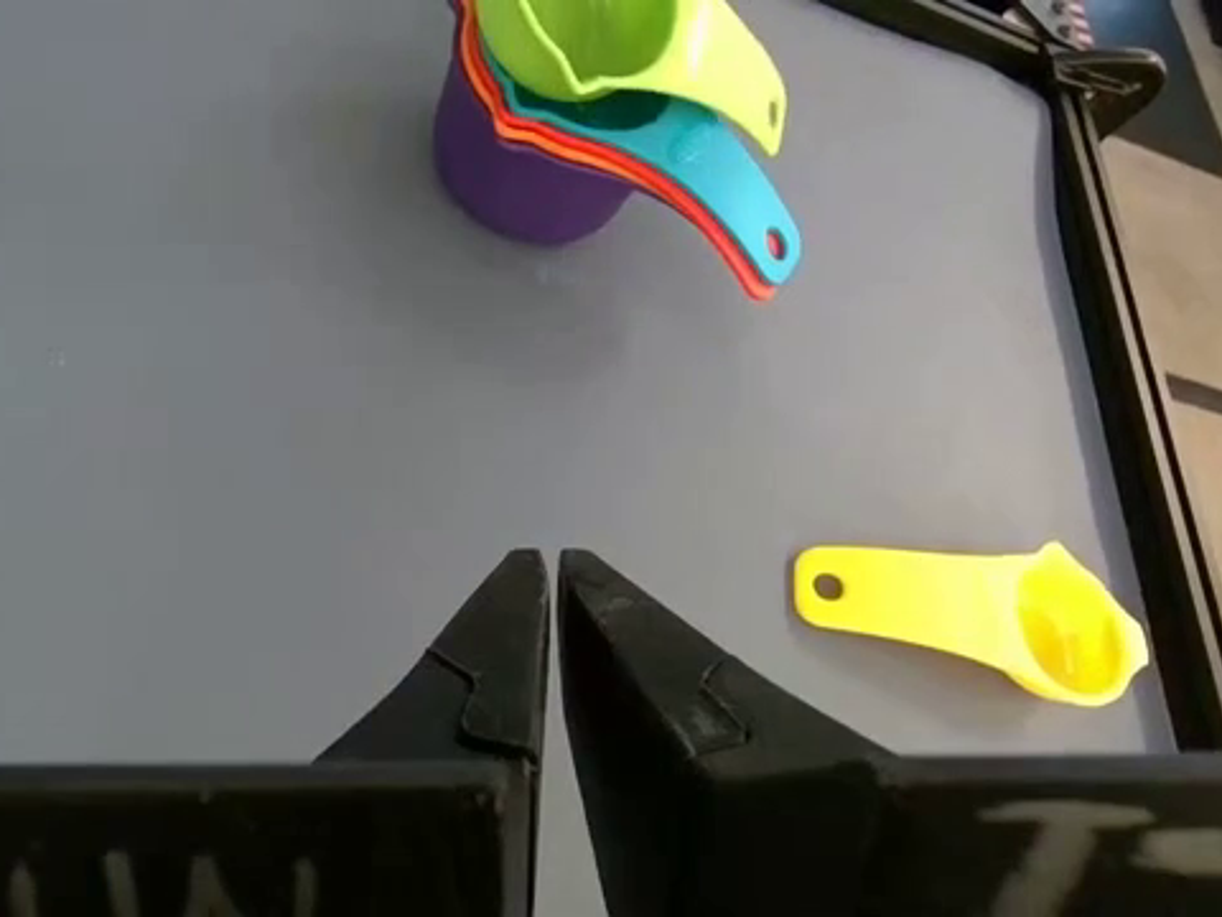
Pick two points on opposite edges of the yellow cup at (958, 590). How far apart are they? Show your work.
Physical span ≈ 13.0 cm
Edge pixels: (816, 546), (1149, 651)
Span in the image = √((1149 - 816)² + (651 - 546)²) = 349 px
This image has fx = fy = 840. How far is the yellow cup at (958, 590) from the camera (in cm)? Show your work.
Depth = focal length · physical span / span in the image = 840 · 13.0 / 349 = 31.3 cm
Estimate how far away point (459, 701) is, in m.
0.07
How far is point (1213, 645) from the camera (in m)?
0.32
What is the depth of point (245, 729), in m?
0.22
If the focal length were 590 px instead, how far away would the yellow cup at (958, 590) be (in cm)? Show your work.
Depth = focal length · physical span / span in the image = 590 · 13.0 / 349 = 22.0 cm
